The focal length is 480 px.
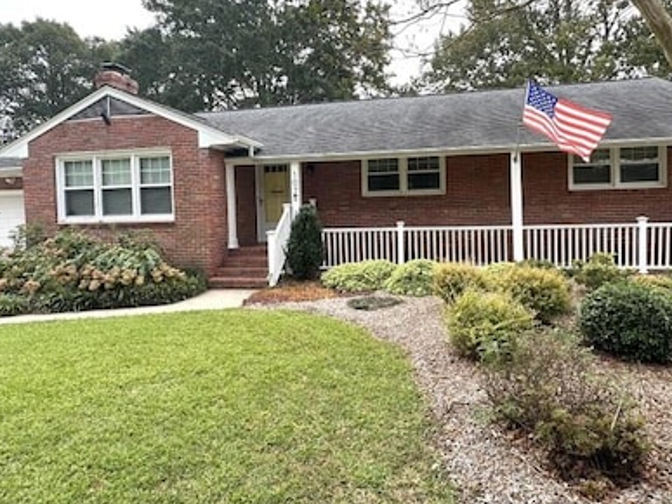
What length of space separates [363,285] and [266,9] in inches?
1079

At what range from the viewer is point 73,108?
11.1 m

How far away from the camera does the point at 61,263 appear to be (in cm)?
1003

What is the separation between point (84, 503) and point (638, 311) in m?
4.92

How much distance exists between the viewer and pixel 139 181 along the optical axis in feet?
36.9

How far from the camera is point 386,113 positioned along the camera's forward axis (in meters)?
13.5

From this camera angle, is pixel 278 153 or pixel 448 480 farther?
pixel 278 153

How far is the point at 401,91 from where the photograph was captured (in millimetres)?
29190

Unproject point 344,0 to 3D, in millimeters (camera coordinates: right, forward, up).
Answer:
(153, 7672, 4150)

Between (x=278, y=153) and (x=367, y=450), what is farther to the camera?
(x=278, y=153)

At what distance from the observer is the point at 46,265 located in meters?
10.0

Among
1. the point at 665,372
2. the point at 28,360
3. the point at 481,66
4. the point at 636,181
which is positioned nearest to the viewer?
the point at 665,372

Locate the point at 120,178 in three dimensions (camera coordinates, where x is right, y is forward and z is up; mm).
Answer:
(-4940, 11360, 1744)

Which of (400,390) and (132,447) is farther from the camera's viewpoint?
(400,390)

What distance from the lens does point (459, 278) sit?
23.0ft

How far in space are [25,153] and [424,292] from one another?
32.2 feet

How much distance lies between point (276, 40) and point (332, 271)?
25.1 meters

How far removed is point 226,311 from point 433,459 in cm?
511

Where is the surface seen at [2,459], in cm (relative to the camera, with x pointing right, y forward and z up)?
(-233, 366, -144)

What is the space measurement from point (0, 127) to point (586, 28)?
44.2 m

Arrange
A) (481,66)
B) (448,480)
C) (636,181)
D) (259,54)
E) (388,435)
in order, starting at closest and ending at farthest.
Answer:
(448,480) < (388,435) < (636,181) < (481,66) < (259,54)

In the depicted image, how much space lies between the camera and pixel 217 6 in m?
30.8

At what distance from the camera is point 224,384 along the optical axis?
4.80m
